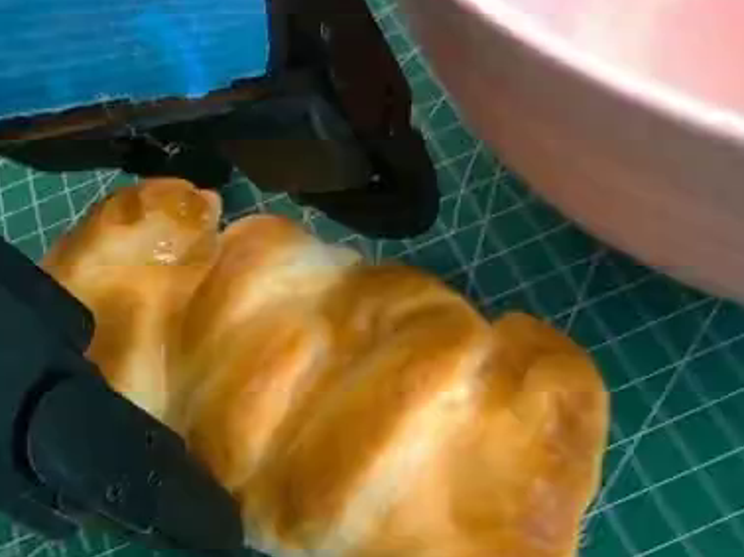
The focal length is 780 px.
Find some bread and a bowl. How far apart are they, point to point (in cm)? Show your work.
Bread: pixel (351, 420), depth ≈ 12.6 cm
Bowl: pixel (626, 26), depth ≈ 19.9 cm
Difference across the image ≈ 11.4 cm
Depth difference = 19.9 - 12.6 = 7.3 cm
Distance = sqrt(difference across the image^2 + depth difference^2) = sqrt(11.4^2 + 7.3^2) = 13.5 cm
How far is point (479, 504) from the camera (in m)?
0.121
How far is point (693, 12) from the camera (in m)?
0.198
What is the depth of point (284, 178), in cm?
14.4
